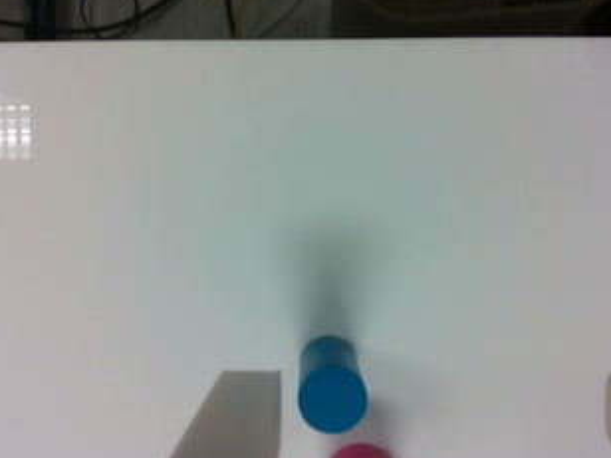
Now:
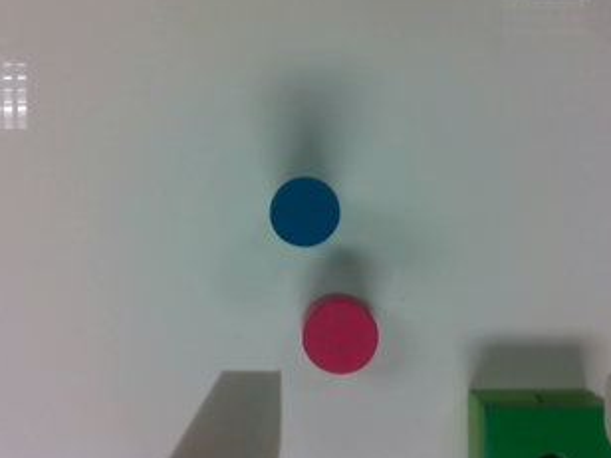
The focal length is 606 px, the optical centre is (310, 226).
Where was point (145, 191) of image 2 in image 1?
[170, 347]
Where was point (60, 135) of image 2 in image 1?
[85, 294]
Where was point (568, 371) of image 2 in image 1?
out of view
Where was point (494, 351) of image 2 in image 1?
out of view
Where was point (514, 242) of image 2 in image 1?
[537, 395]
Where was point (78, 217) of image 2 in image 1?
[103, 374]
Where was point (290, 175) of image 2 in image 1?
[313, 329]
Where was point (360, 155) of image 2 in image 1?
[382, 309]
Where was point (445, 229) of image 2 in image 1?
[468, 382]
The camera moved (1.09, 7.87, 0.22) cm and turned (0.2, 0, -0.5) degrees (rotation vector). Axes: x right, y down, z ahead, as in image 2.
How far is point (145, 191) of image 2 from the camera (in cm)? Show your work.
In image 1: (170, 347)
Lens distortion: small
Without the rotation = (170, 347) rotated by (-0.2, 0, 0.5) degrees = (169, 348)
Parallax in y = 348 - 191 = 157 px
Pixels from centre = 348 - 226 = 122 px
Depth = (focal length · move down - pixels from centre · move ahead) / parallax = (606 · 7.87 - 122 · 0.22) / 157 = (4769.22 - 26.84) / 157 = 4742.38 / 157 = 30.2 cm
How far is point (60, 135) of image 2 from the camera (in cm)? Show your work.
In image 1: (85, 294)
Lens distortion: small
Without the rotation = (85, 294) rotated by (-0.2, 0, 0.5) degrees = (84, 294)
Parallax in y = 294 - 135 = 159 px
Pixels from centre = 294 - 226 = 68 px
Depth = (focal length · move down - pixels from centre · move ahead) / parallax = (606 · 7.87 - 68 · 0.22) / 159 = (4769.22 - 14.96) / 159 = 4754.26 / 159 = 29.9 cm
